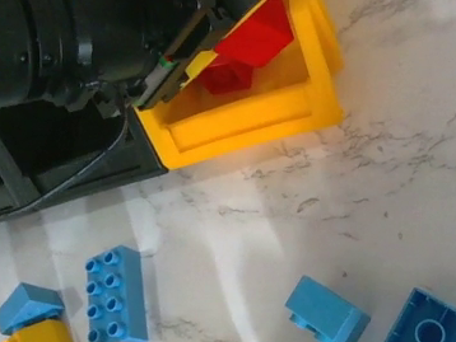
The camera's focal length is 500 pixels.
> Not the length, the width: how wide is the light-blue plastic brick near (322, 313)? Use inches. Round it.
My estimate is 1 inch.
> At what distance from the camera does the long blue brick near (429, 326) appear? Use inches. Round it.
I'd estimate 9 inches.
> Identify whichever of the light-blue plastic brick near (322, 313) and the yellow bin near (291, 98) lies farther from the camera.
The yellow bin lies farther out.
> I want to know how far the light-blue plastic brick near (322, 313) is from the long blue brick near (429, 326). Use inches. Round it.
Roughly 2 inches in a straight line.
